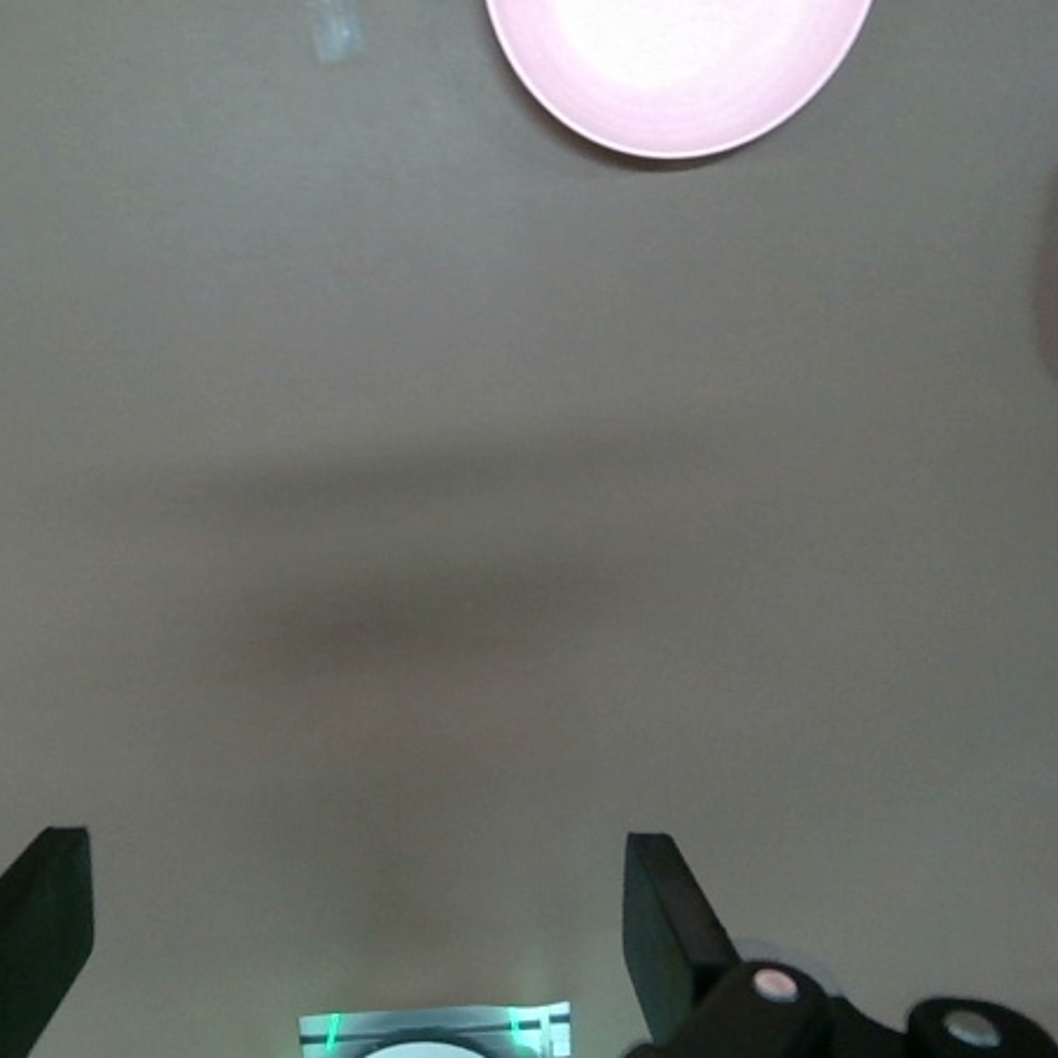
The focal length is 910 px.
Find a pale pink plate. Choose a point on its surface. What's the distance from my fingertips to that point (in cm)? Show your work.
Where the fingertips would meet: pixel (361, 849), depth ≈ 16.4 cm
Pale pink plate: pixel (673, 47), depth ≈ 46.7 cm
Forward = object depth − fingertip depth = 46.7 − 16.4 = 30.3 cm
Right of the fingertips ≈ 14.3 cm
Down from the fingertips ≈ -30.1 cm
Total distance = √(forward² + right² + down²) = √(30.3² + 14.3² + (-30.1)²) = 45.0 cm
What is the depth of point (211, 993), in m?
0.63
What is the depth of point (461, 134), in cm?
48.3
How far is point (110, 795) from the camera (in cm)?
58.9
